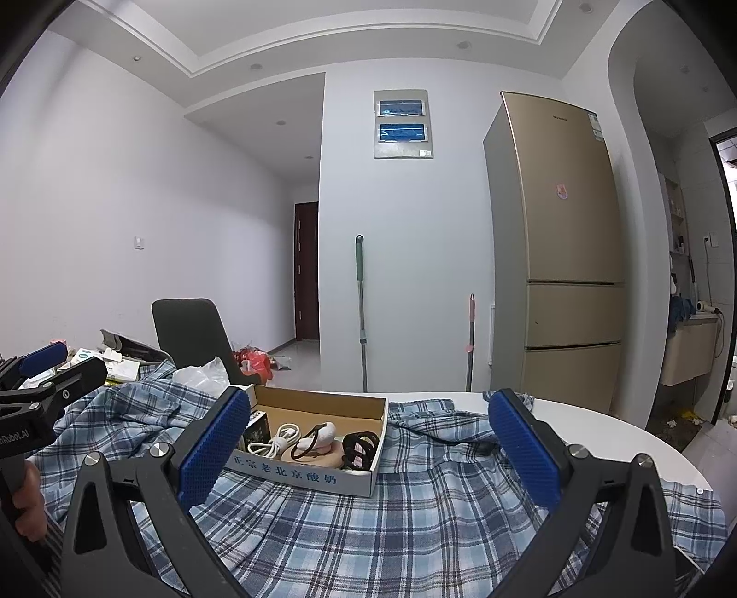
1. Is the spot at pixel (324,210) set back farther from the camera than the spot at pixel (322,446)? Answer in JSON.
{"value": true}
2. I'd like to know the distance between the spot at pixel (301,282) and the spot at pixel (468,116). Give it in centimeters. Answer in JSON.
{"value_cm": 345}
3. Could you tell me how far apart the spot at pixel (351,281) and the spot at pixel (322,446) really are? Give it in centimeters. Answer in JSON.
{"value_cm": 124}
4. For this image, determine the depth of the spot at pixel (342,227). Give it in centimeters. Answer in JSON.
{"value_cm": 149}
